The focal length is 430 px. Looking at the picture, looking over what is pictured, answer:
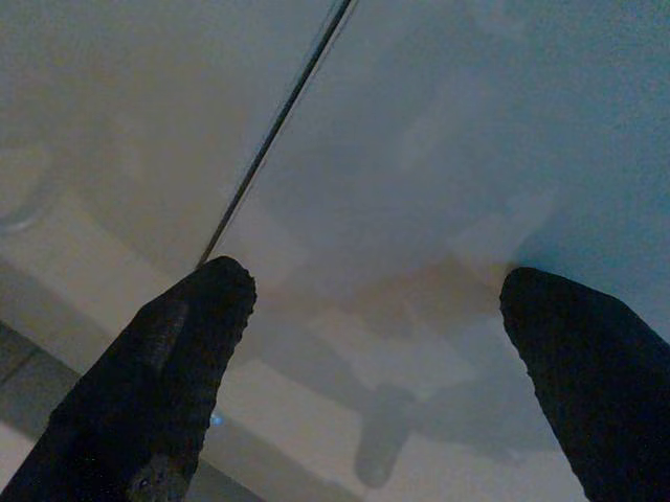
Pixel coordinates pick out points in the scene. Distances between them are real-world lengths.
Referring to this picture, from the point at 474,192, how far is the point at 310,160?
46mm

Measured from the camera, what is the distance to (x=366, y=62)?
9.4cm

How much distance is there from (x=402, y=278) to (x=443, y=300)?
0.014 meters

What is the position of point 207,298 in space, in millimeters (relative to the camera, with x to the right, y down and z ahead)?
(-24, 9, 82)

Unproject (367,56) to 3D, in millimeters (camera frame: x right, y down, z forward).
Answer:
(7, -43, 93)

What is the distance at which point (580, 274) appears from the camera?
0.337ft

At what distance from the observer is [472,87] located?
8.7 centimetres

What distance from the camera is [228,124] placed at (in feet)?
0.415

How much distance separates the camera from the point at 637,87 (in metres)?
0.075

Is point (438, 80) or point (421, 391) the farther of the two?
point (421, 391)

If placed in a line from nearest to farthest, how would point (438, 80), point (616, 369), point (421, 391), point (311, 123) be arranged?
point (616, 369) → point (438, 80) → point (311, 123) → point (421, 391)

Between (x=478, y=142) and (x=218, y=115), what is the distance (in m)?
0.076

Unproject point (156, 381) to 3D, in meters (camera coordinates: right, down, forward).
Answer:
(-0.027, 0.020, 0.064)

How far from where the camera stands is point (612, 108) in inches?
3.10

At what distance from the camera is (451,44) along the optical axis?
84 mm

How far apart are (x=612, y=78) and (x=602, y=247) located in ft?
0.125

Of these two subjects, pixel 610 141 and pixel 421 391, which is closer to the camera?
pixel 610 141

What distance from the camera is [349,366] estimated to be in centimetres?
18.1

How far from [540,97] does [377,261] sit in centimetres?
6.5

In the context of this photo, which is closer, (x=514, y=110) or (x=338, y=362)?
(x=514, y=110)

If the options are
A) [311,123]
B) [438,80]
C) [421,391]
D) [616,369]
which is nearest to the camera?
[616,369]

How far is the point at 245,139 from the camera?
0.127m

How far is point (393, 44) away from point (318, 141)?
1.31 inches
